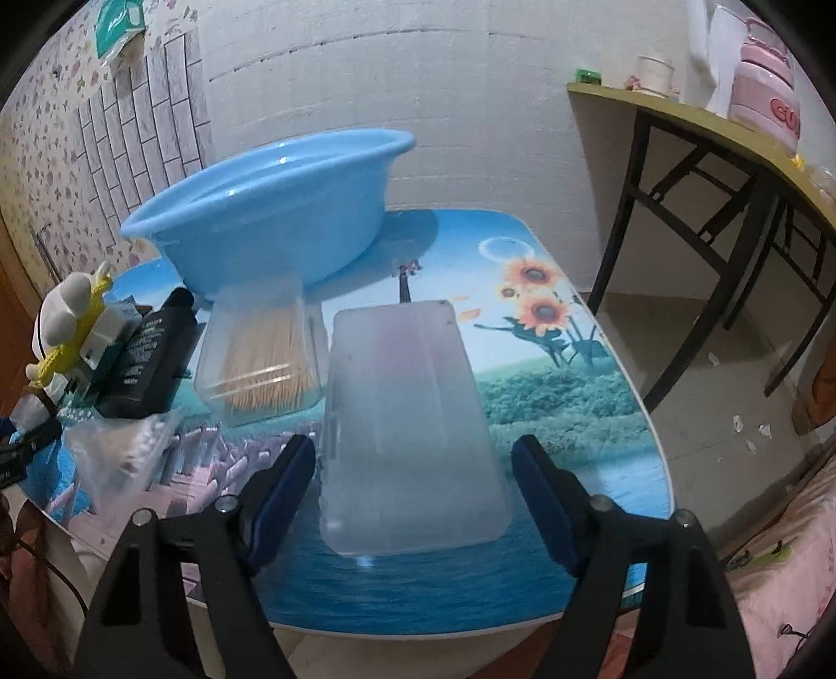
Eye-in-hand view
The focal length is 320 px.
Q: Does moving the toothpick box at (x=261, y=360) to the image centre require increasing its x-coordinate?
A: yes
Q: Measured horizontally, which side edge of the photo is a shorter distance from the toothpick box at (x=261, y=360): left or right?
A: left
